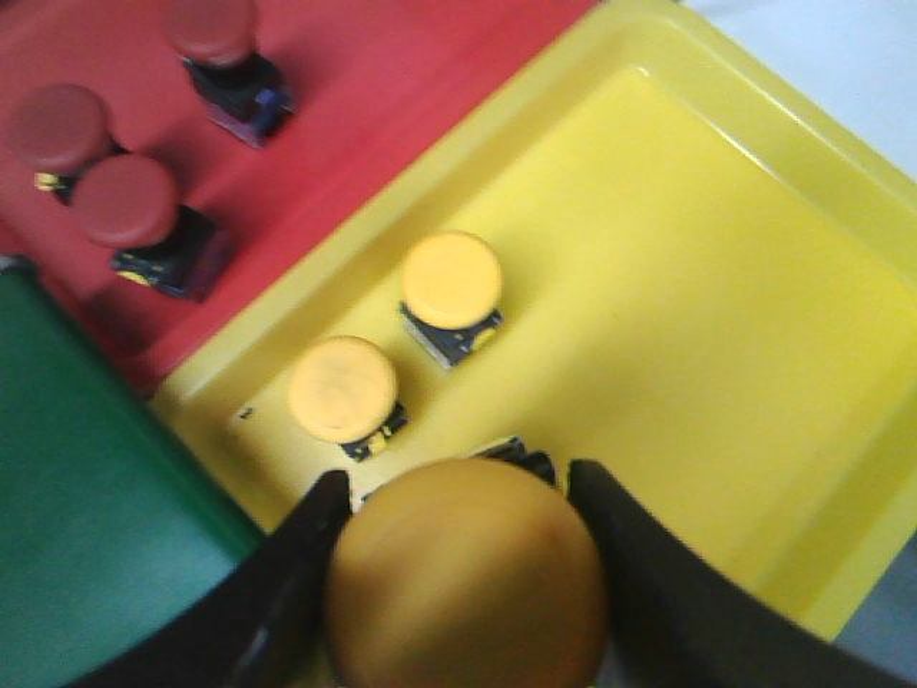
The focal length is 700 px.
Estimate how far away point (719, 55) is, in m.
0.34
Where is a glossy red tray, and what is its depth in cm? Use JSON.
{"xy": [383, 72], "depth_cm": 36.7}
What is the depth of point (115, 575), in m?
0.23
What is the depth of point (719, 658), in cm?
6.3
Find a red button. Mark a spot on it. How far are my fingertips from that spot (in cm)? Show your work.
Where the fingertips would meet: pixel (472, 521), depth ≈ 11.7 cm
Red button: pixel (125, 199), depth ≈ 26.4 cm
Forward = object depth - fingertip depth = 26.4 - 11.7 = 14.7 cm
Right of the fingertips ≈ -12.5 cm
Down from the fingertips ≈ -7.9 cm
Total distance = sqrt(forward^2 + right^2 + down^2) = sqrt(14.7^2 + (-12.5)^2 + (-7.9)^2) = 20.9 cm
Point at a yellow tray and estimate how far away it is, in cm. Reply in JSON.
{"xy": [705, 247], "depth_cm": 34.3}
